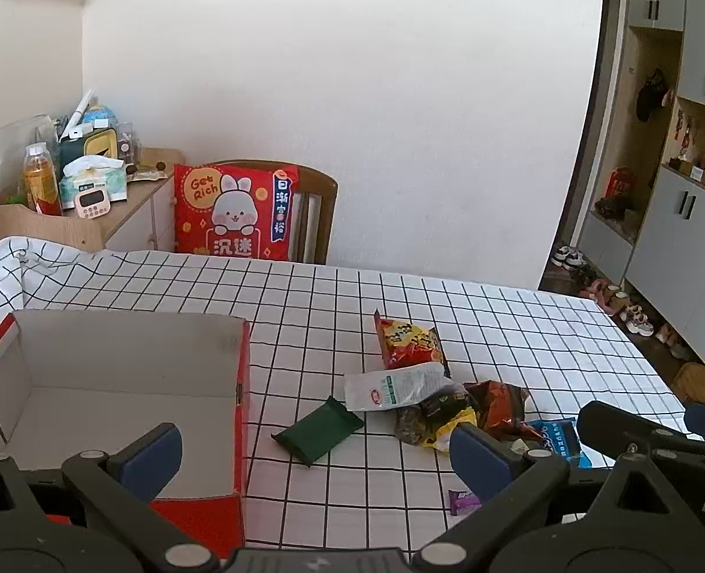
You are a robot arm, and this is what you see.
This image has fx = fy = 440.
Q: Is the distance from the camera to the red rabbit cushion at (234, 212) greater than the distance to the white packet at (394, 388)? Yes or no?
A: Yes
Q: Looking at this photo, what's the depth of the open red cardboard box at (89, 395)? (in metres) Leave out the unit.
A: 0.423
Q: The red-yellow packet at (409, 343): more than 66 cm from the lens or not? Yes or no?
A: No
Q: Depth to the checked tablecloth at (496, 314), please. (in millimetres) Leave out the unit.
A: 710
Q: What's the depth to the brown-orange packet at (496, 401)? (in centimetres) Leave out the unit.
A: 45.0
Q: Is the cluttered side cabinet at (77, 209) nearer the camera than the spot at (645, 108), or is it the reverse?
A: cluttered side cabinet at (77, 209)
